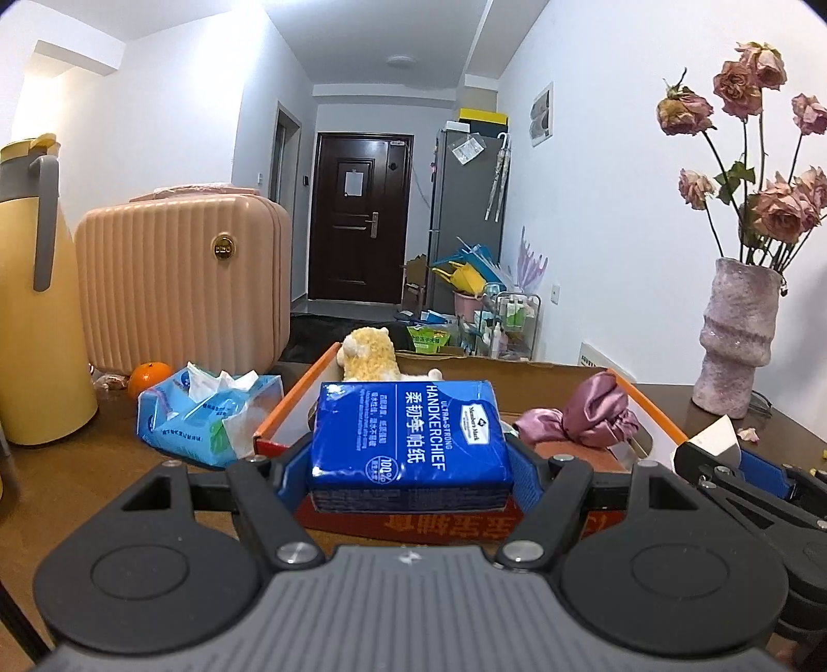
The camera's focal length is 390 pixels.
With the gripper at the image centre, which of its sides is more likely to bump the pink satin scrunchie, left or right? right
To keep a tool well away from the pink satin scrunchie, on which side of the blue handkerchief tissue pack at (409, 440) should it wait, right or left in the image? left
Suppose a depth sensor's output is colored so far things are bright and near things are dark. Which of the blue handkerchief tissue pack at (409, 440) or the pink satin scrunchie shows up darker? the blue handkerchief tissue pack
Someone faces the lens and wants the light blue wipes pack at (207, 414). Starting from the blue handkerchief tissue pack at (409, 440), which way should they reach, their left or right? right
